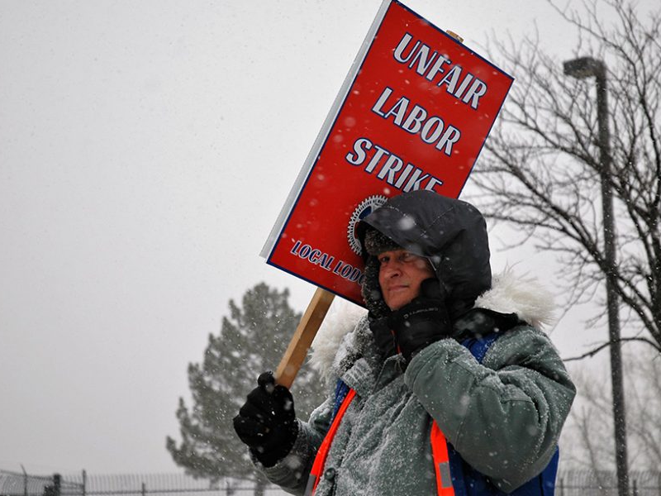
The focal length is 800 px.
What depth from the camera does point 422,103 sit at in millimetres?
3166

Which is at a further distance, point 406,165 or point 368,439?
point 406,165

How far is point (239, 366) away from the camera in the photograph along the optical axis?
883 inches

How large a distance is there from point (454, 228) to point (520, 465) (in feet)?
2.56

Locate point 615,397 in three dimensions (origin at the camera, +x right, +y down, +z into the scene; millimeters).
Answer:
(2304, 1204, 6426)

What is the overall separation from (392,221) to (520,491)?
923 mm

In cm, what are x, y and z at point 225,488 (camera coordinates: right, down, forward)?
(-209, 479, 1609)

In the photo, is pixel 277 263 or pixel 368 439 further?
pixel 277 263

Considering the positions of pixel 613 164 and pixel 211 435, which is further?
pixel 211 435

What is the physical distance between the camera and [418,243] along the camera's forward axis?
2.55m

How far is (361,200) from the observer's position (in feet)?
10.2

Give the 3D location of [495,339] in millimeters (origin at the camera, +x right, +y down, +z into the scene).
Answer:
(513, 284, 2491)

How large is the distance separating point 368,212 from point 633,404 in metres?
22.0

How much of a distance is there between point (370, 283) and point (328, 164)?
0.55 metres

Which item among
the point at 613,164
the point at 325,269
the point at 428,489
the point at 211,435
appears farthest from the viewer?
the point at 211,435

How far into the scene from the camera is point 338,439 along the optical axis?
265 centimetres

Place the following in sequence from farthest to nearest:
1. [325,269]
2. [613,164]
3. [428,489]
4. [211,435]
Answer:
[211,435] → [613,164] → [325,269] → [428,489]

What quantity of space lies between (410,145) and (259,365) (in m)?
19.8

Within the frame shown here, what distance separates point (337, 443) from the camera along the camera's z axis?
8.65ft

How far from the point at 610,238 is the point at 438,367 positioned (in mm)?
4448

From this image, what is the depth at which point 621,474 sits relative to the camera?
21.2ft

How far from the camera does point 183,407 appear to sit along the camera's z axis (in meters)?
22.8

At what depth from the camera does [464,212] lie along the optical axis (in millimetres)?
2669
